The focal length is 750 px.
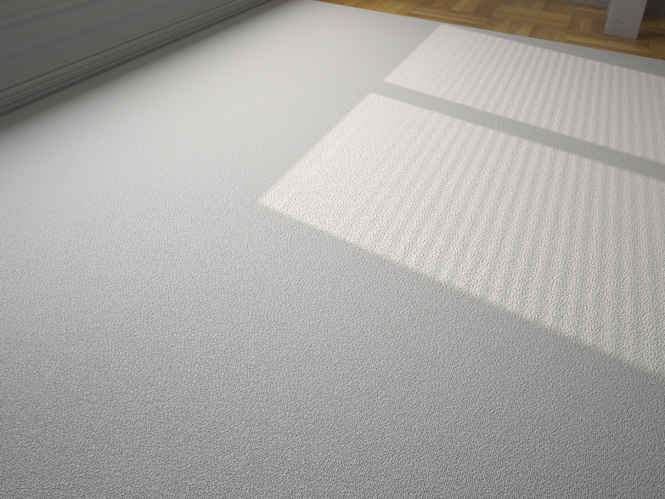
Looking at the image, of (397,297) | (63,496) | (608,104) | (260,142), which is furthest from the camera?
(608,104)

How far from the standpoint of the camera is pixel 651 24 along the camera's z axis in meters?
5.13

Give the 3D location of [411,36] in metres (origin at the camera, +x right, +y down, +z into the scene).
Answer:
(0.45, -1.22, 4.21)

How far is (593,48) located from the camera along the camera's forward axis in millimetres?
4366

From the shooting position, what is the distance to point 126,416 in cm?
149

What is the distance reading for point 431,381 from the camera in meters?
1.67

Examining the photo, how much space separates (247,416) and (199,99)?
1802mm

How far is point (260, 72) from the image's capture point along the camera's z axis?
3.40 meters

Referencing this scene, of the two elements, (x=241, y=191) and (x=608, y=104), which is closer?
(x=241, y=191)

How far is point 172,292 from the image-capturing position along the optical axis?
1855 millimetres

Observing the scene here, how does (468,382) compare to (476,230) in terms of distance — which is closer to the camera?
(468,382)

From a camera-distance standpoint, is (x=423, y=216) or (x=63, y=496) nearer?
(x=63, y=496)

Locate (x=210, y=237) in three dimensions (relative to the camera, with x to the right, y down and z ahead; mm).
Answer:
(-341, -34, 2097)

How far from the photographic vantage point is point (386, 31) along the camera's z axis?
4.28 metres

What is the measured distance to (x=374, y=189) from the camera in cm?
245

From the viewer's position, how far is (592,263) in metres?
2.18

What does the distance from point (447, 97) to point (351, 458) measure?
222cm

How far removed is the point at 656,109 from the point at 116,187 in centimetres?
252

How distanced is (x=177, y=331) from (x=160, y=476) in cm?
41

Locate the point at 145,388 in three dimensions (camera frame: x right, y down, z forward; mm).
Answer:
(-381, 280, 1565)

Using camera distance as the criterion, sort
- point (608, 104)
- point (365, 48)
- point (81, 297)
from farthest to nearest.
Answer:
point (365, 48) → point (608, 104) → point (81, 297)

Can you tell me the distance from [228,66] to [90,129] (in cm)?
96

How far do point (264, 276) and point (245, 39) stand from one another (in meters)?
2.24
